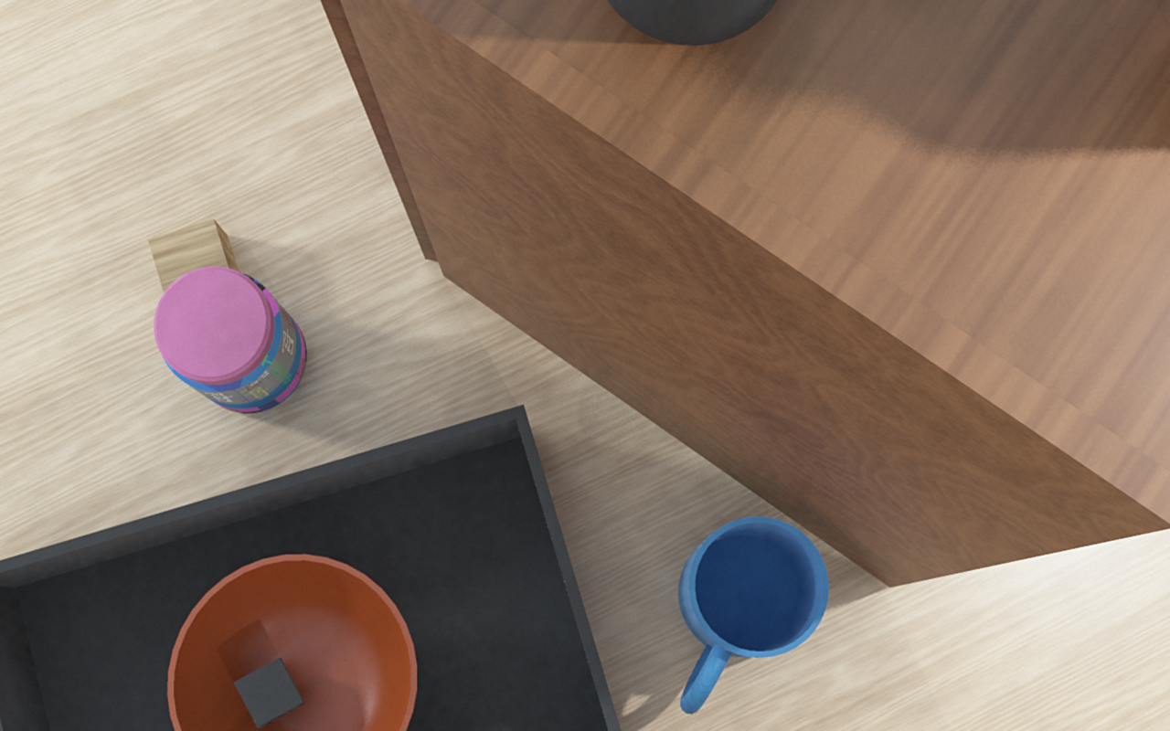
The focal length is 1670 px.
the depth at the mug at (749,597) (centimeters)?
90.9
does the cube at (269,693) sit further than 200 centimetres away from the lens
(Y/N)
N
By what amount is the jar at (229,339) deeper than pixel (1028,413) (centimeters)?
35.5
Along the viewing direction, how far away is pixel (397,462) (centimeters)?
88.1
